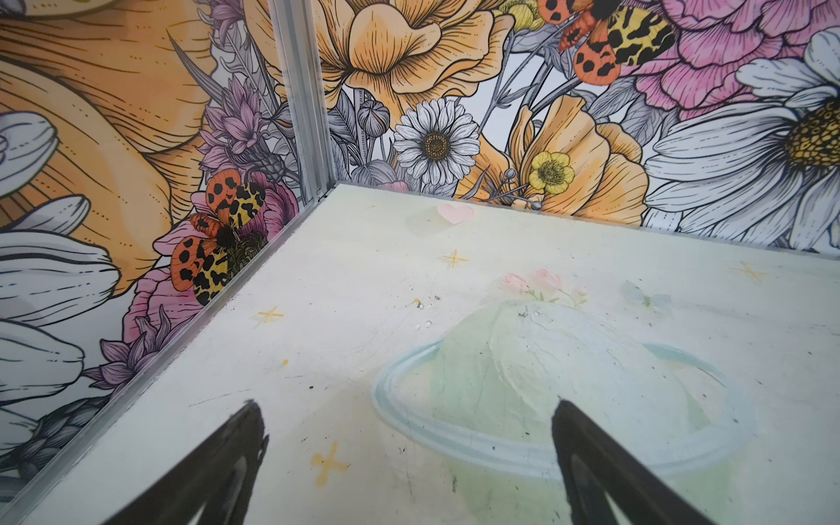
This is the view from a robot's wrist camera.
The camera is 21.0 cm above the tabletop.
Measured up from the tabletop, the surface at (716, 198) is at 4.7 cm.
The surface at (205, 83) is 16.0 cm above the tabletop.
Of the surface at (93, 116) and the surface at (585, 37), the surface at (585, 37) is higher.
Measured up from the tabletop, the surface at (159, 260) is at 3.3 cm.
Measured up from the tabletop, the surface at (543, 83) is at 15.3 cm.
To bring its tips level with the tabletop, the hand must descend 11.3 cm.
